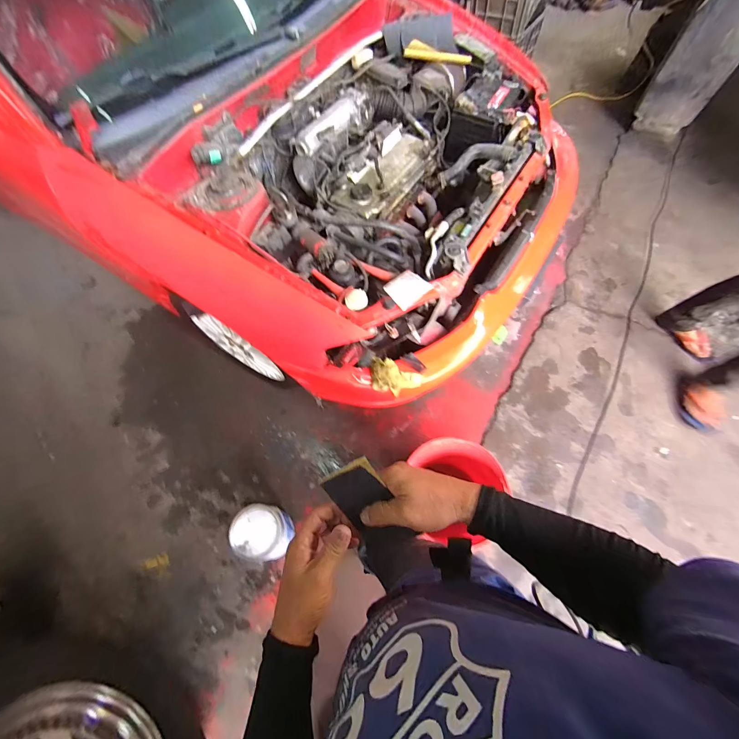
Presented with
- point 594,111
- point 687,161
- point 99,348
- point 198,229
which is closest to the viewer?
point 198,229

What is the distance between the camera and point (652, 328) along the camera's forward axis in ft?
4.967

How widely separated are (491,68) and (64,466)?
226.2cm

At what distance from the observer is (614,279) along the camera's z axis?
5.209 feet

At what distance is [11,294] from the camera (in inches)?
66.29

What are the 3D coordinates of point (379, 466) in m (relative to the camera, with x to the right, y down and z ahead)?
(0.036, 0.396, 1.346)

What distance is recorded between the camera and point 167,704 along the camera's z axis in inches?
40.61

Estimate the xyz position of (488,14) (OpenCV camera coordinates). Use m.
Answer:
(0.650, -1.955, 1.795)

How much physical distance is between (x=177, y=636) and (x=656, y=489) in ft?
5.930

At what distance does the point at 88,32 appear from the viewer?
153.6 centimetres

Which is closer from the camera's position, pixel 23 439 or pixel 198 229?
pixel 198 229

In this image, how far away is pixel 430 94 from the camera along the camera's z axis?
3.790 ft

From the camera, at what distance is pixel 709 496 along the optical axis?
49.97 inches

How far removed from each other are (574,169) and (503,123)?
0.360 meters

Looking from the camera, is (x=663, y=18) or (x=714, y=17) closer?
(x=714, y=17)

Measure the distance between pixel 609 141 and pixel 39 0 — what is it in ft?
9.375

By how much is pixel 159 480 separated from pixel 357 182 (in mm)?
1336

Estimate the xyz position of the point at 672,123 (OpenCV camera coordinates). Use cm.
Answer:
(156.5, -127.6, 170.5)

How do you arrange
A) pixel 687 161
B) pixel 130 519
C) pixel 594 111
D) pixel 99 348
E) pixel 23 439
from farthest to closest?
pixel 594 111 → pixel 687 161 → pixel 99 348 → pixel 23 439 → pixel 130 519

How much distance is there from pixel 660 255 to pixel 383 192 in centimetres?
147.1

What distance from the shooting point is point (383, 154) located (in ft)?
3.565

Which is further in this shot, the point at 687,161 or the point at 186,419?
the point at 687,161

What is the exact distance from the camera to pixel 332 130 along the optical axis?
3.510 feet
